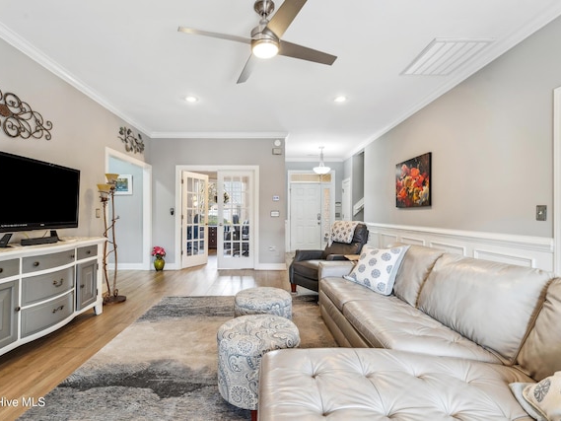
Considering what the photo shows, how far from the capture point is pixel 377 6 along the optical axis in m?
2.01

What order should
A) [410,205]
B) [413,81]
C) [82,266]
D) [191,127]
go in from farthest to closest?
[191,127], [410,205], [413,81], [82,266]

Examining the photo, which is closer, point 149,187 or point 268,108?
point 268,108

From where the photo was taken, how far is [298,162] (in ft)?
25.3

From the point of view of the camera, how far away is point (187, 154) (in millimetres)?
5174

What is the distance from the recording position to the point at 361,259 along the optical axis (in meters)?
2.69

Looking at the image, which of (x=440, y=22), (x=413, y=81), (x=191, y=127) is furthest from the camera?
(x=191, y=127)

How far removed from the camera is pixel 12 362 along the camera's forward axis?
1.97 metres

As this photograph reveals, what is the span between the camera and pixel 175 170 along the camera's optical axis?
16.9ft

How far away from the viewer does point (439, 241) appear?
10.9 ft

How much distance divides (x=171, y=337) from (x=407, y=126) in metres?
4.15

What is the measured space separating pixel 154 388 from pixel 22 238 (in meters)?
1.89

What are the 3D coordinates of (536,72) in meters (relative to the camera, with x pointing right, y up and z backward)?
(1.99, 1.08, -2.18)

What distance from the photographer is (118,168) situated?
5151mm

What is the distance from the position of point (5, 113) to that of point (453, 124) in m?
4.39

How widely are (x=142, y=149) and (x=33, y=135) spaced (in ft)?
7.54

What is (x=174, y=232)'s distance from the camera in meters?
5.12

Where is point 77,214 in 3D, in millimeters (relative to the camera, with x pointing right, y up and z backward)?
(-2166, -42, -2790)

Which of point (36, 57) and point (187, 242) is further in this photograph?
point (187, 242)

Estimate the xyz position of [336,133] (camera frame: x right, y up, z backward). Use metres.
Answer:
(1.08, 1.50, -5.30)

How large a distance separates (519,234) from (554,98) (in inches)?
41.5

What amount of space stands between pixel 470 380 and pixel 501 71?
2647 millimetres

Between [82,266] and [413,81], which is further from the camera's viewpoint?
[413,81]
